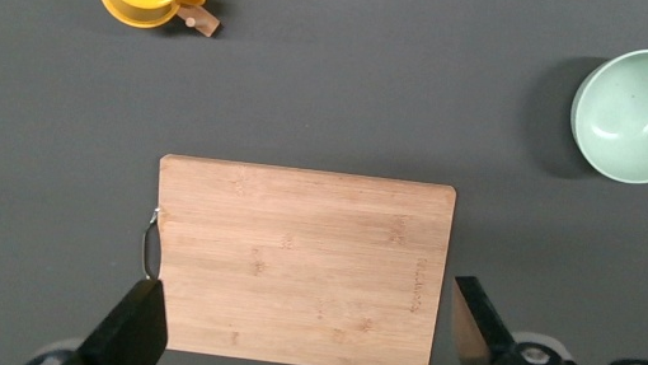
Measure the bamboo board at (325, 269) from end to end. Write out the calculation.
Actual size ≈ 32.4 cm
Edges: (162, 251), (441, 283)
Size in pixels = √((441 - 162)² + (283 - 251)²) = 281 px
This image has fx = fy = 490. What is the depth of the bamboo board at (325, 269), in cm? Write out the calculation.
Depth = focal length · actual size / size in pixels = 490 · 32.4 / 281 = 56.5 cm
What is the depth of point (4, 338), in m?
0.605
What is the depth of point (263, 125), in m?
0.550
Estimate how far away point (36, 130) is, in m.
0.558
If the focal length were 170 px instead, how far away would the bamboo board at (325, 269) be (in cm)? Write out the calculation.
Depth = focal length · actual size / size in pixels = 170 · 32.4 / 281 = 19.6 cm
